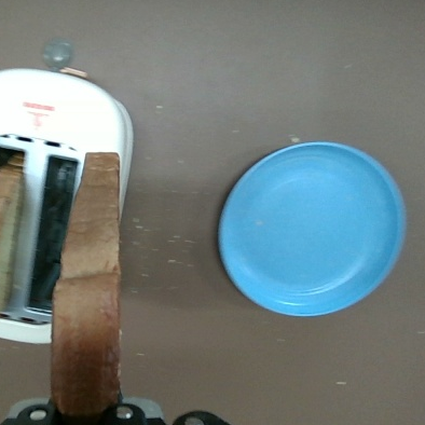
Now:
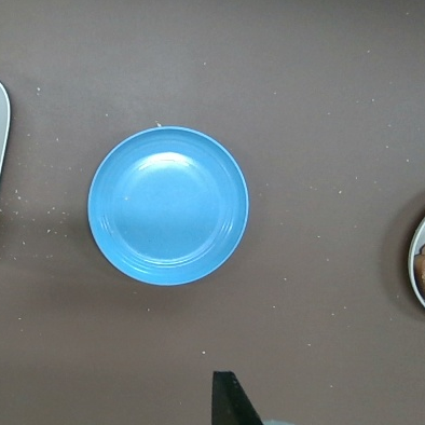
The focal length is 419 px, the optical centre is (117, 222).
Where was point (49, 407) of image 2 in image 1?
out of view
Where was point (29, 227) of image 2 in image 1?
[150, 257]
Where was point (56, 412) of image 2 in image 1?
out of view
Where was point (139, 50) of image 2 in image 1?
[273, 55]
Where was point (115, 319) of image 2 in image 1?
[244, 352]
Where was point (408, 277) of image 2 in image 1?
out of view
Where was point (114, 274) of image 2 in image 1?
[244, 304]
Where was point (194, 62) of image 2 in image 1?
[336, 65]
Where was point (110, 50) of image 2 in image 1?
[239, 58]
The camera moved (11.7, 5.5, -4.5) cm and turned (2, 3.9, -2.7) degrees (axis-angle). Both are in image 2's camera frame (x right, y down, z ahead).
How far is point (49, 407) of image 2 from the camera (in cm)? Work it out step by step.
Same point in image 1: out of view, so can't triangulate
Estimated depth ≈ 58.9 cm
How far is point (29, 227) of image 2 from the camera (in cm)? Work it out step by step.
Same point in image 1: (150, 257)
Lens distortion: small
Corrected for the turn = (150, 257) rotated by (-2, -3.9, 2.7) degrees = (119, 273)
Shift in x = 119 − 29 = 90 px
Pixels from centre = 119 − 117 = 2 px
Depth = (focal length × move right − pixels from centre × move ahead) / shift = (419 × 11.7 − 2 × (-4.5)) / 90 = (4902.3 − (-9)) / 90 = 4911.3 / 90 = 54.6 cm
